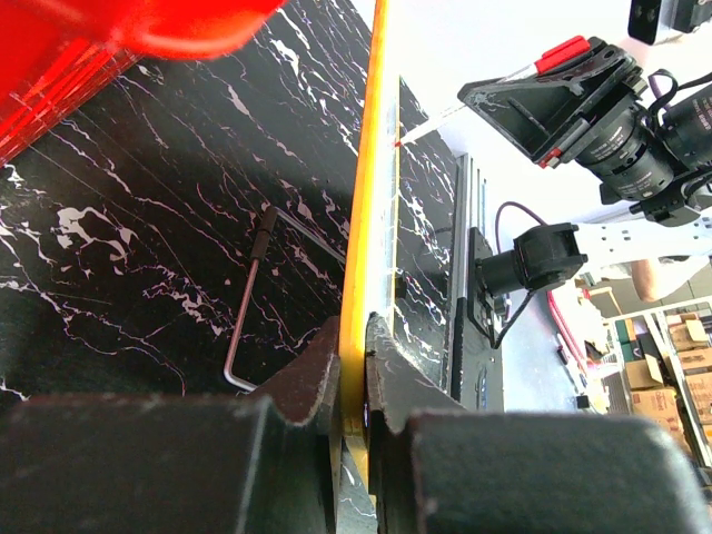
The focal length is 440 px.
What's the distance to the spot at pixel [191, 108] from the camera position (m)? Just the number. Answer: 0.331
between the spot at pixel [415, 257] and the spot at pixel [71, 166] which is further from camera Answer: spot at pixel [415, 257]
what depth is the spot at pixel [483, 137] at
Give it in m. Just the number. Answer: 0.841
quick q: the spot at pixel [567, 432] under 0.05 m from the cam? (Y/N) Answer: Y
need distance the spot at pixel [415, 257] to the spot at pixel [191, 108]
Give it in m. Just the number. Answer: 0.317
Would the spot at pixel [61, 268] be more than 0.11 m from the camera in this shot? (Y/N) Answer: Y
